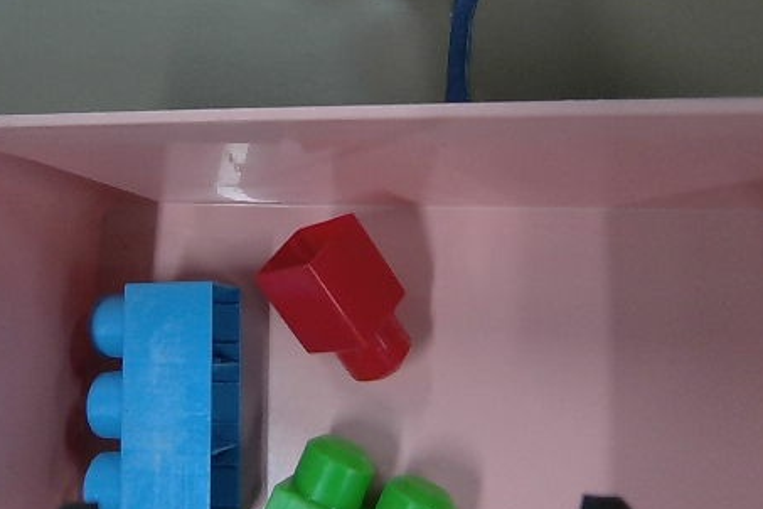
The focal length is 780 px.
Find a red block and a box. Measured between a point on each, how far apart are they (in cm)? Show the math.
Red block: pixel (329, 280), depth ≈ 28.4 cm
Box: pixel (602, 260), depth ≈ 29.1 cm
Difference in the image plane ≈ 10.2 cm
Depth difference = 29.1 - 28.4 = 0.7 cm
Distance = √(difference in the image plane² + depth difference²) = √(10.2² + 0.7²) = 10.2 cm
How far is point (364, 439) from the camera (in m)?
0.307
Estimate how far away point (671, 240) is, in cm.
28.5
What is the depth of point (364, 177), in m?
0.279
